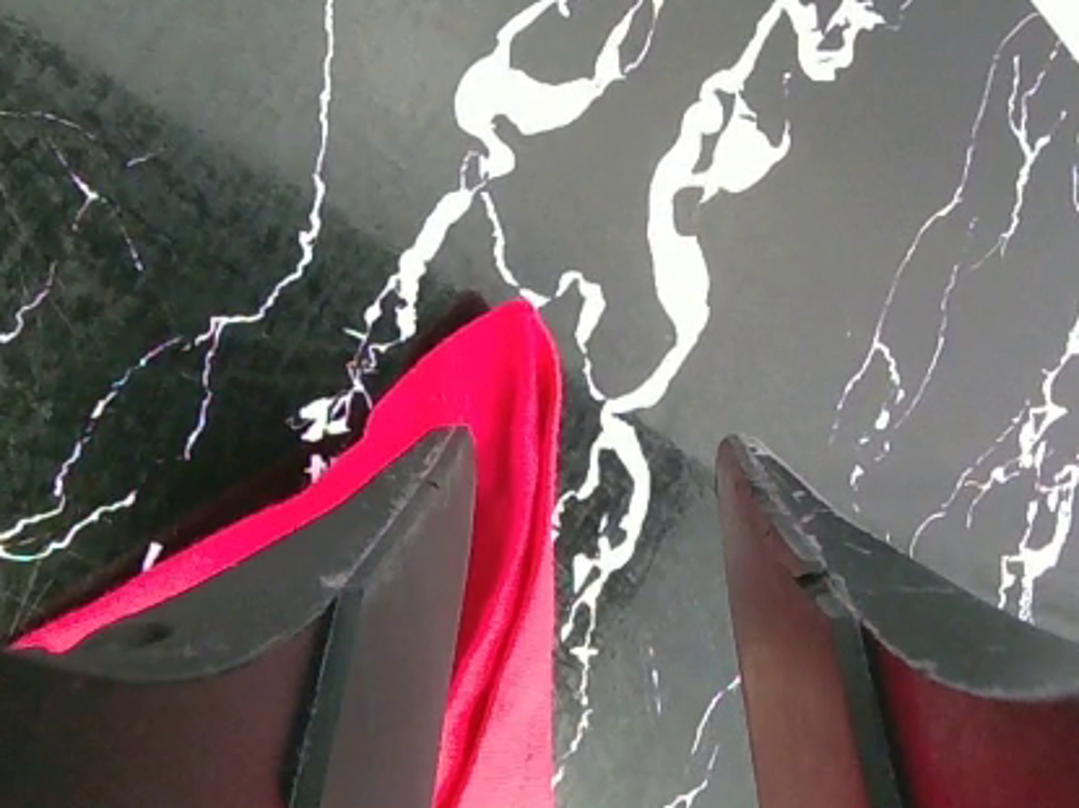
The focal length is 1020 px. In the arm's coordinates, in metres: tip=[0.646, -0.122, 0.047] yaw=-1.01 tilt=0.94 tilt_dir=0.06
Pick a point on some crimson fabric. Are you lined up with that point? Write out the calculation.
Crimson fabric: pixel (490, 380)
Where the gripper would land, going straight down: (528, 446)
Gap right in the picture ≈ -0.006 m
Gap up in the picture ≈ 0.011 m
Picture right, in the arm's axes = (cos(yaw), sin(yaw)) = (cos(-1.01), sin(-1.01)) = (0.532, -0.847)
Picture up, in the arm's axes = (-sin(yaw), cos(yaw)) = (0.847, 0.532)
Move = gap right * picture right + gap up * picture up = -0.006 * (0.532, -0.847) + 0.011 * (0.847, 0.532) = (0.006, 0.011) m
New position = tip + move = (0.646, -0.122) + (0.006, 0.011) = (0.652, -0.111) m
Length of the move = sqrt(0.006^2 + 0.011^2) = 0.013 m
Lined up (within 0.02 m)? 0.013 < 0.02, so yes
